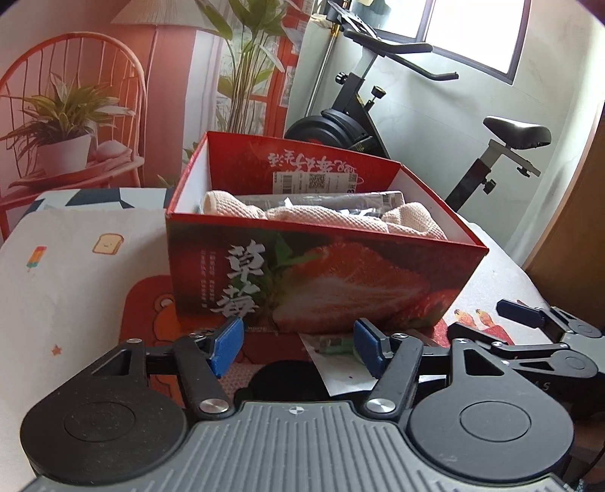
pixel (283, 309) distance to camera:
24.9 centimetres
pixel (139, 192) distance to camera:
44.2 centimetres
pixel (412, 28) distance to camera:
101.2 centimetres
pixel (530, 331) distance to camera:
34.9 centimetres
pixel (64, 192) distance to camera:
39.3 centimetres
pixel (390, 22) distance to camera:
107.9 centimetres
